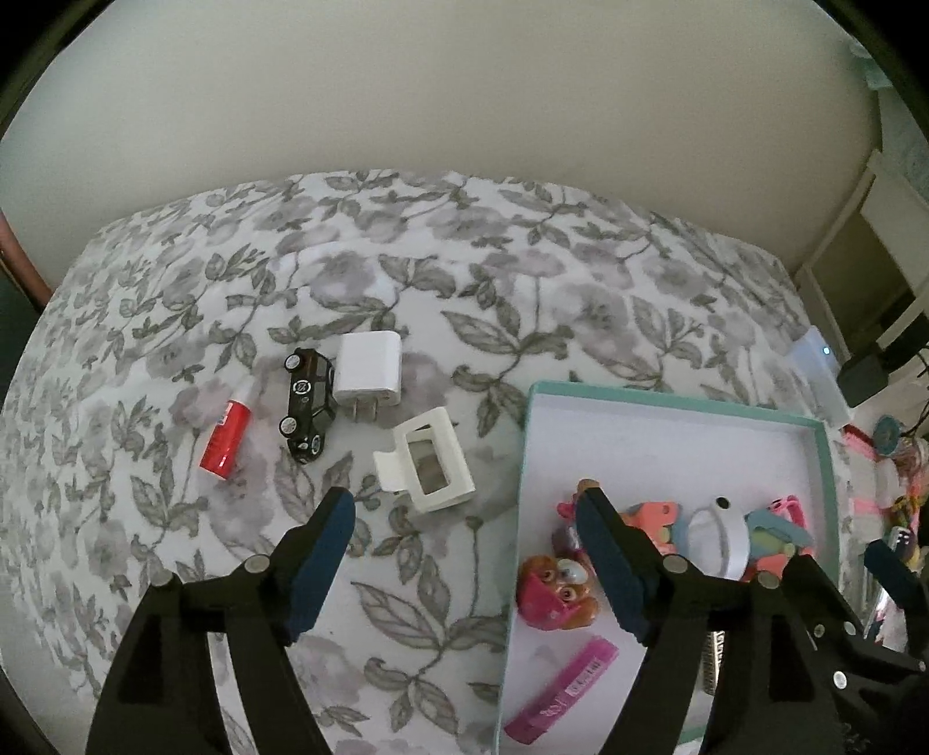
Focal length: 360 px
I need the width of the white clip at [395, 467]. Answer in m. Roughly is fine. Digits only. 0.05
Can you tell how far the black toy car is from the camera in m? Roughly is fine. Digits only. 0.19
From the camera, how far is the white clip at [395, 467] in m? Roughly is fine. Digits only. 0.19
